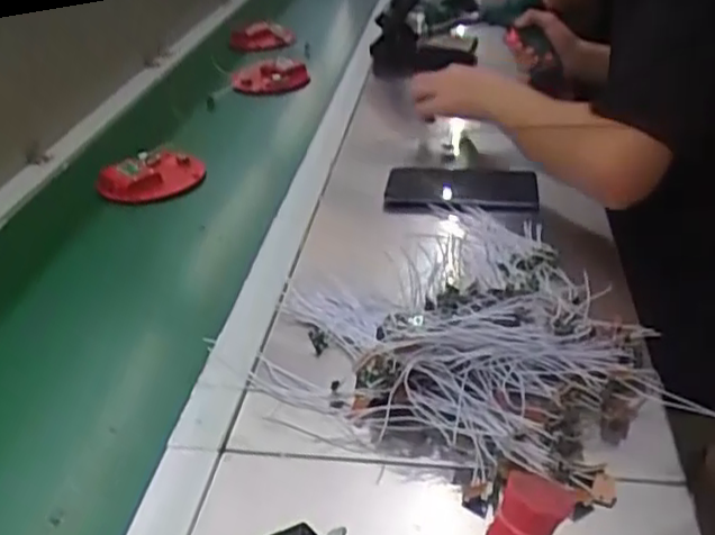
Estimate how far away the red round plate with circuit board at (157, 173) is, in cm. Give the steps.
Opposite edges: (96, 186), (206, 167)
True size ~ 12.9 cm
Size in the image = sqrt((206 - 96)**2 + (186 - 167)**2) = 112 px
Focal length ~ 750 px
Distance from the camera = focal length * true size / size in the image = 750 * 12.9 / 112 = 86.4 cm
